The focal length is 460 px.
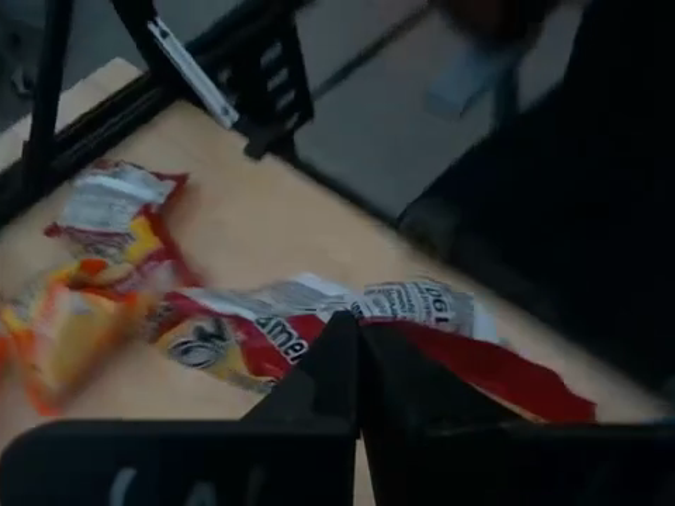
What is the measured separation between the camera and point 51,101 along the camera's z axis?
0.519 meters

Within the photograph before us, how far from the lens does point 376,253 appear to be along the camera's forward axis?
45.2cm

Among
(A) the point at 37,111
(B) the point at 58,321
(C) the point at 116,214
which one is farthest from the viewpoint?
(A) the point at 37,111

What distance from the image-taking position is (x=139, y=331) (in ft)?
1.421

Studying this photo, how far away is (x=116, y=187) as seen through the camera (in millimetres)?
485

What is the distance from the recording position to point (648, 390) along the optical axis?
35.9 centimetres

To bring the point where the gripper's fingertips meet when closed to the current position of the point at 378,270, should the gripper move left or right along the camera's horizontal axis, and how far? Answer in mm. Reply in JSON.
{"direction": "right", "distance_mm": 34}

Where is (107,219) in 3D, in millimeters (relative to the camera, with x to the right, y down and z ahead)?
(-244, -35, 471)

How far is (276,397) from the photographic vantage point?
0.065m

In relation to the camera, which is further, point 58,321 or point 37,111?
point 37,111

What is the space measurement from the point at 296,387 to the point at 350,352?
0.016 metres

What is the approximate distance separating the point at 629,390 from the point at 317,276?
0.903 feet

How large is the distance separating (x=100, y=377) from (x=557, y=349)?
409 millimetres

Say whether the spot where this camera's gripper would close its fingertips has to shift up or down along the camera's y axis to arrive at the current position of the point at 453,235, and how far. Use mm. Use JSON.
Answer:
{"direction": "up", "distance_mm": 35}

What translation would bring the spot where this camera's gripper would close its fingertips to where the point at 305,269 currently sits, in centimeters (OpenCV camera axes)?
(-3.8, -0.4, 34.3)

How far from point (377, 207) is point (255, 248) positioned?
0.135m

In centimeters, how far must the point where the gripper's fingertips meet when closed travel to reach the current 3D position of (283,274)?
34.9

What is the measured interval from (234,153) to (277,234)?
0.143 m

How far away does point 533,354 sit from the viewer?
0.379m

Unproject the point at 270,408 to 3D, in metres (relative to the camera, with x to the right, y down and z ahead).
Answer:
(-0.009, 0.021, 0.062)

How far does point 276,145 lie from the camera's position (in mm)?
553

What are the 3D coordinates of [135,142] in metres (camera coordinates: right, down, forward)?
(-0.270, -0.148, 0.597)

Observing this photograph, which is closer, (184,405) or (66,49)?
(184,405)

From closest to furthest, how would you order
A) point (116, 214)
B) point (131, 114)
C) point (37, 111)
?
point (116, 214), point (37, 111), point (131, 114)

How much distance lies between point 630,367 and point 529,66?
2.288ft

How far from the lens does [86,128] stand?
0.597 meters

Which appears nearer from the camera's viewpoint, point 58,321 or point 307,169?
point 58,321
